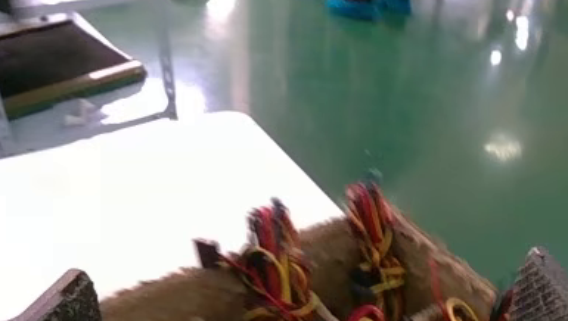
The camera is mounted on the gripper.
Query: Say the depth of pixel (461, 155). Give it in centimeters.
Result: 236.4 centimeters
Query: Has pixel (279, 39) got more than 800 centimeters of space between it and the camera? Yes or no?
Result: no
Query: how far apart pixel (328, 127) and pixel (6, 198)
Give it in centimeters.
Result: 166.7 centimeters
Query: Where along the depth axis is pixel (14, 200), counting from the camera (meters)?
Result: 0.971 meters
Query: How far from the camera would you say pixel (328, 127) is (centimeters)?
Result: 252.2 centimeters
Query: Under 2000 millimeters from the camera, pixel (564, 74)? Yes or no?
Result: no
